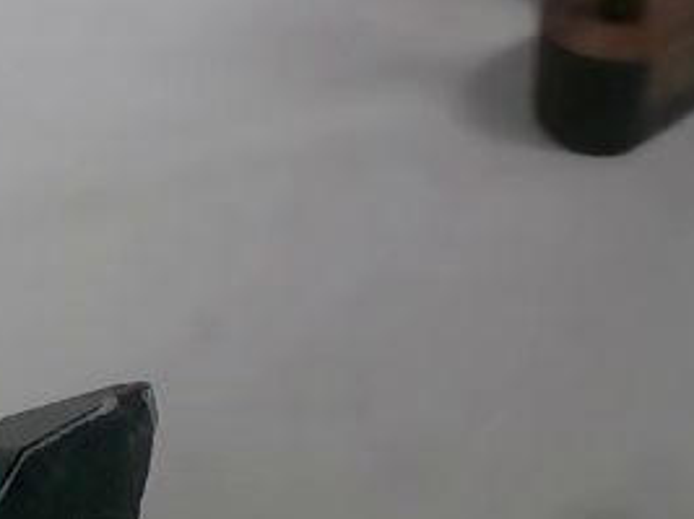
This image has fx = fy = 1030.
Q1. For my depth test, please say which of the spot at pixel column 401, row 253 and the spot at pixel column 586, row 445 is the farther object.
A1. spot at pixel column 401, row 253

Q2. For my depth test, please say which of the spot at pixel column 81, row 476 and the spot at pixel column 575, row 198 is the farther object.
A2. spot at pixel column 575, row 198

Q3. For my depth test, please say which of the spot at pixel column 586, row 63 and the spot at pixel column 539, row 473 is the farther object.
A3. spot at pixel column 586, row 63

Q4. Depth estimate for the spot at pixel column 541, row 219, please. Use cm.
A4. 15.9

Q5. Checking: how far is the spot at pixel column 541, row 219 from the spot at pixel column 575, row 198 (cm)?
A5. 0.7

